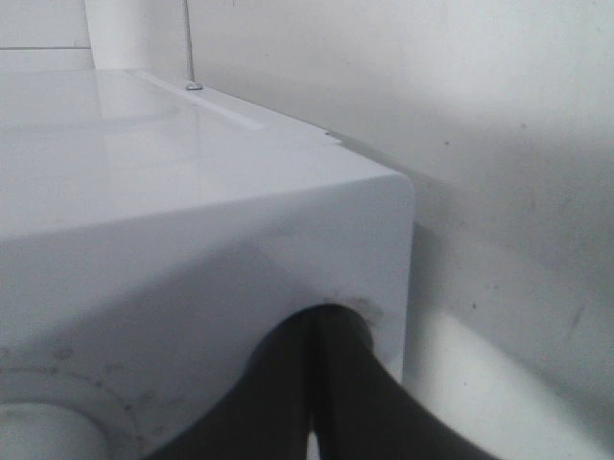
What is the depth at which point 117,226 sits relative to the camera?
0.081 metres

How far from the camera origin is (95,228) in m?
0.079

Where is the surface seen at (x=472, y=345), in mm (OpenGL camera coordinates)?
(44, -35, -127)

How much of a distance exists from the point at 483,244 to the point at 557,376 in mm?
33

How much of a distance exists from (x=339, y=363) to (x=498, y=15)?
3.16 inches

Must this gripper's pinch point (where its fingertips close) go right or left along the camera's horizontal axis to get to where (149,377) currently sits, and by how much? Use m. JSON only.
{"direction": "left", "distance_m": 0.030}

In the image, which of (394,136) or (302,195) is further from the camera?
(394,136)

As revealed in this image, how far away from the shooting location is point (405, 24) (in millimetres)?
131

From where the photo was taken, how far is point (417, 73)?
0.426ft

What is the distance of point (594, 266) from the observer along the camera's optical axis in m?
0.094

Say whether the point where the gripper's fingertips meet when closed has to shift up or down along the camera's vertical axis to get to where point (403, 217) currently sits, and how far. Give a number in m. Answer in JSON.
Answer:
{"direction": "up", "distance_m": 0.030}

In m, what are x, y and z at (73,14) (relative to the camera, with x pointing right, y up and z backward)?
(-0.370, 0.312, -0.767)

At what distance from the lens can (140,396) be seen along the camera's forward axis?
9.2cm

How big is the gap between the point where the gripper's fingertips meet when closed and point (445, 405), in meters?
0.052

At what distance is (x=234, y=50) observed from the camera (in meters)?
0.249

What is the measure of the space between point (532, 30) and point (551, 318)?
0.060m

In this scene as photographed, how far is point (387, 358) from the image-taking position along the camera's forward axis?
12.2cm

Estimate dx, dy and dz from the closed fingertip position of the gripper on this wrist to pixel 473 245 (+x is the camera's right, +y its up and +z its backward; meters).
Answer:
(0.042, 0.023, 0.000)

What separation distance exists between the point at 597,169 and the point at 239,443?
0.078 m

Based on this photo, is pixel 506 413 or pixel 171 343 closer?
pixel 171 343

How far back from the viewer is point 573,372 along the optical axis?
0.101 meters

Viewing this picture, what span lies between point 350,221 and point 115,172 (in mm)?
52

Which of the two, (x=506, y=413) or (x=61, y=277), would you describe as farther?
(x=506, y=413)

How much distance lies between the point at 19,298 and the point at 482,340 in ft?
0.340

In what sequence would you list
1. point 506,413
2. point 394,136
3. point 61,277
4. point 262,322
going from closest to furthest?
point 61,277 → point 262,322 → point 506,413 → point 394,136

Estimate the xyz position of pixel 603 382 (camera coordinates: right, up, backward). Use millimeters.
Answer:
(59, -34, -95)

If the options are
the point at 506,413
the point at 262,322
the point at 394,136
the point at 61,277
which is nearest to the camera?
the point at 61,277
